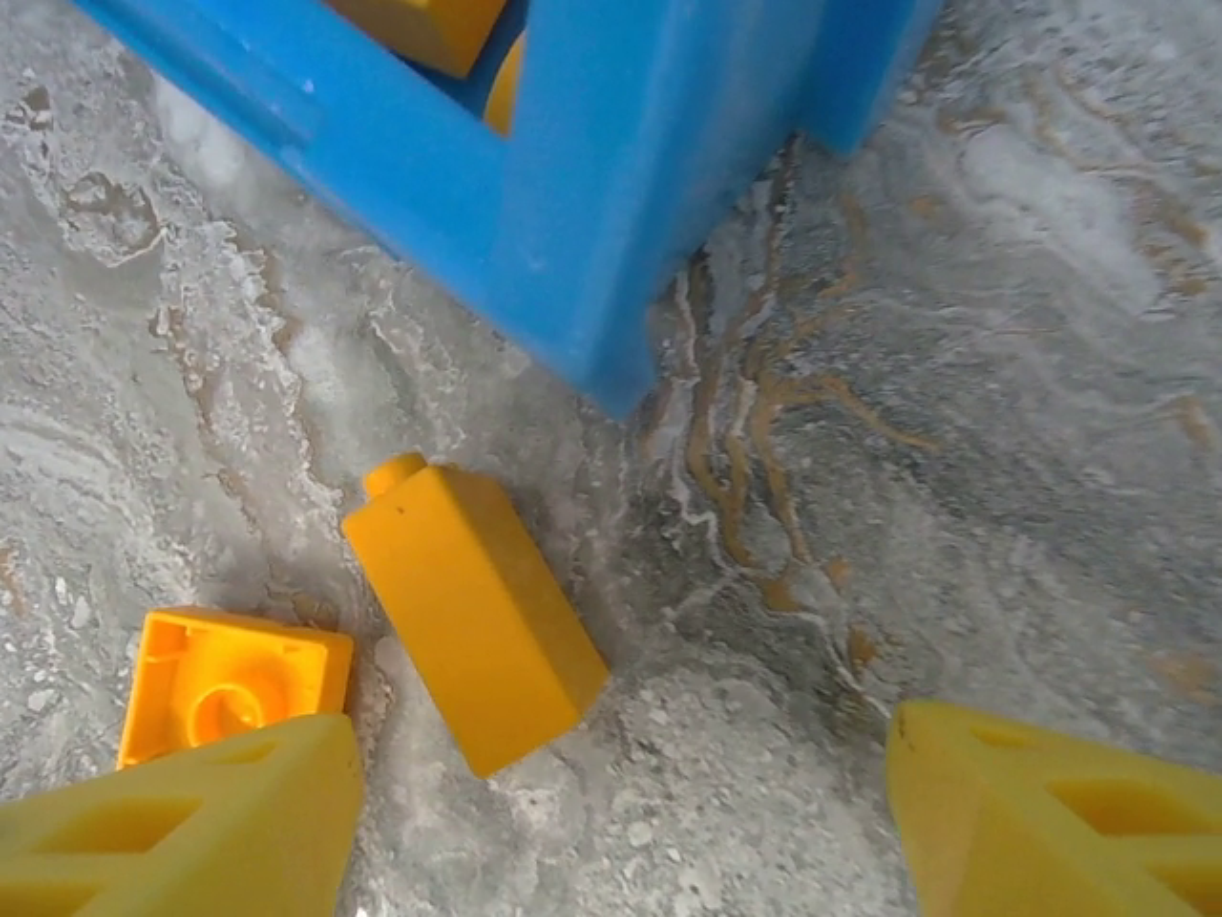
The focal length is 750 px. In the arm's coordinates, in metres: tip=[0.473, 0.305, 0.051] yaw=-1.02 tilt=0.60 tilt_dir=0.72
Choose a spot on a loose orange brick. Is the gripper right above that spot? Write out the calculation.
Loose orange brick: pixel (478, 614)
Where the gripper would land: (641, 701)
Error right in the image ≈ -0.018 m
Error up in the image ≈ 0.016 m
Image right, in the arm's axes = (cos(yaw), sin(yaw)) = (cos(-1.02), sin(-1.02)) = (0.523, -0.852)
Image up, in the arm's axes = (-sin(yaw), cos(yaw)) = (0.852, 0.523)
Move = error right × image right + error up × image up = -0.018 × (0.523, -0.852) + 0.016 × (0.852, 0.523) = (0.004, 0.024) m
Target = tip + move = (0.473, 0.305) + (0.004, 0.024) = (0.477, 0.329) m
Distance to move = √(0.004² + 0.024²) = 0.024 m
Lined up (within 0.02 m)? 0.024 ≥ 0.02, so no
